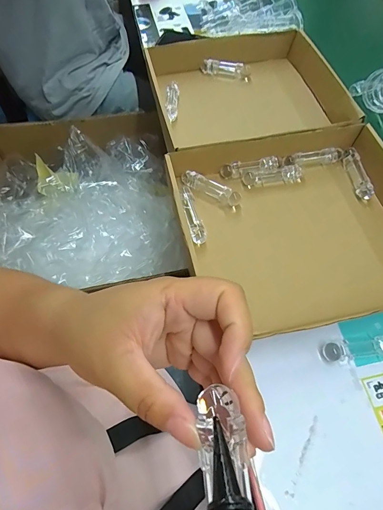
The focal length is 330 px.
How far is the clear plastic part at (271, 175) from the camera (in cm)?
50.3
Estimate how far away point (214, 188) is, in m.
0.472
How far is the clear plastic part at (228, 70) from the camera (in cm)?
63.0
